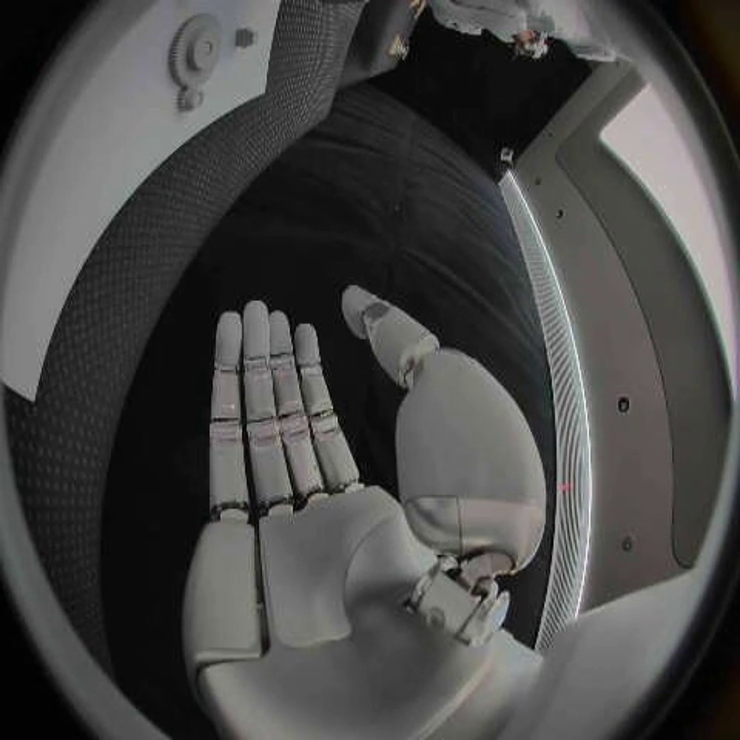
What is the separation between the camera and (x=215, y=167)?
0.181 m

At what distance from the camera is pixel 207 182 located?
18.2cm
